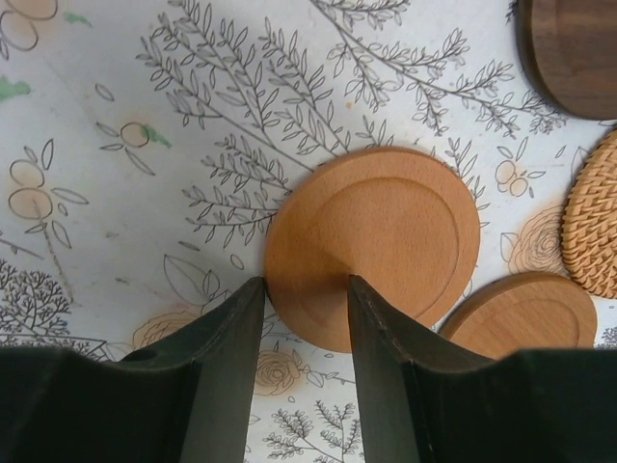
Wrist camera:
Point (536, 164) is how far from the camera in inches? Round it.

6 in.

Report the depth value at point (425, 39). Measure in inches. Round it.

5 in.

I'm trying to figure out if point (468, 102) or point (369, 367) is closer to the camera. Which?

Point (369, 367).

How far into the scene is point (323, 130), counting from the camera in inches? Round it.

5 in.

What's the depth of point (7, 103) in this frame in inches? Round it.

4 in.

